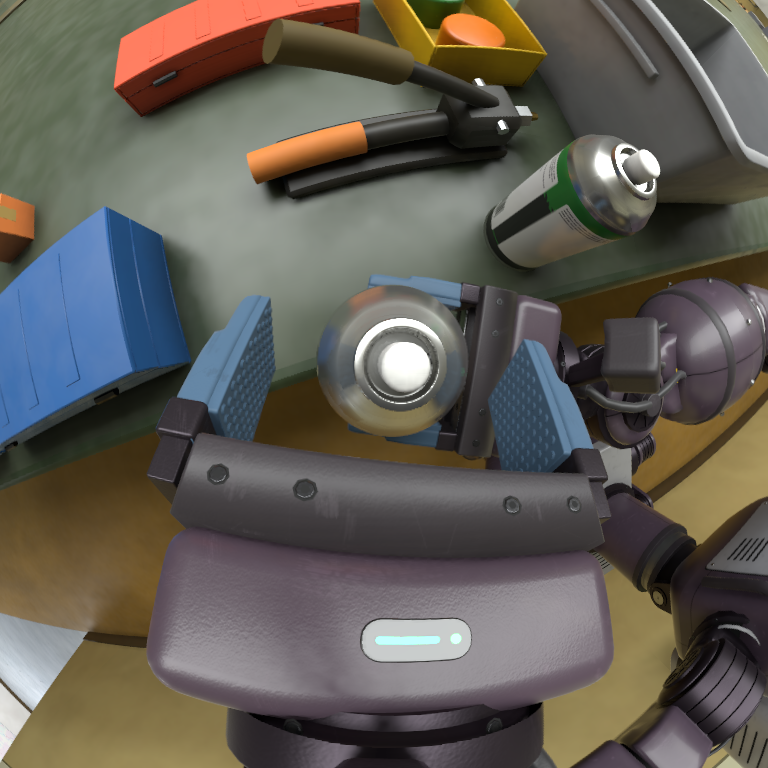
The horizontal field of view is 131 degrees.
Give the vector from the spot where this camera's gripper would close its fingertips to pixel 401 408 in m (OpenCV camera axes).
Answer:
(0.002, 0.021, -0.013)

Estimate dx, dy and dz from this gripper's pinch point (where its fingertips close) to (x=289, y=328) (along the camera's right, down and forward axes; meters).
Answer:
(-0.078, -0.032, 0.124)

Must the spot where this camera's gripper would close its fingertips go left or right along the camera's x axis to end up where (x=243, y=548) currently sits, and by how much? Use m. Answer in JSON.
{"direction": "left", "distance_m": 0.028}

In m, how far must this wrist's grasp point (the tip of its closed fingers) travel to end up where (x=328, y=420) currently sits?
1.08

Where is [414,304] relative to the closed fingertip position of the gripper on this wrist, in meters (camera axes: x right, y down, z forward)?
(0.007, -0.017, -0.010)

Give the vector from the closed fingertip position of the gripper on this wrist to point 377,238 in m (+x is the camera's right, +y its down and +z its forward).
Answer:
(-0.009, -0.104, 0.121)

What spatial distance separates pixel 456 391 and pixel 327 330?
0.06 metres

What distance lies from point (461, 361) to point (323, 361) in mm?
53

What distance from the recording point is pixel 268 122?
22.7 cm

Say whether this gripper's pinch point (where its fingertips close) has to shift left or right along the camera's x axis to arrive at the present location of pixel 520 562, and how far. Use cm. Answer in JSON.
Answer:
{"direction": "right", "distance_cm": 2.4}

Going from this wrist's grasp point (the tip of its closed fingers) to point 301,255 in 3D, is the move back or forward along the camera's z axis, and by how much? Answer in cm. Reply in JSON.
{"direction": "forward", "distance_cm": 11.7}

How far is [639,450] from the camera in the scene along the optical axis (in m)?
0.71

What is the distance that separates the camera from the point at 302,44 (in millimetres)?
96

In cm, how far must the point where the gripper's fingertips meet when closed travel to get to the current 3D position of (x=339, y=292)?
14.3

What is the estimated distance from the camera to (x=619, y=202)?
123mm

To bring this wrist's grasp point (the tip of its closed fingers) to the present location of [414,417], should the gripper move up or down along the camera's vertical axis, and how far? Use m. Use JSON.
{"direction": "down", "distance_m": 0.024}

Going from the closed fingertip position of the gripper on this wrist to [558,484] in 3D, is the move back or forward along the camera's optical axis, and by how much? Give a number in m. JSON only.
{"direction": "back", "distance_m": 0.060}

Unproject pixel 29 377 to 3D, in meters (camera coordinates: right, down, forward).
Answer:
(-0.271, -0.005, 0.155)

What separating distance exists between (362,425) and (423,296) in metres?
0.06

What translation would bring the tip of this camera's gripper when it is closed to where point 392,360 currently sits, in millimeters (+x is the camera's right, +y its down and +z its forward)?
(-1, 5, -27)
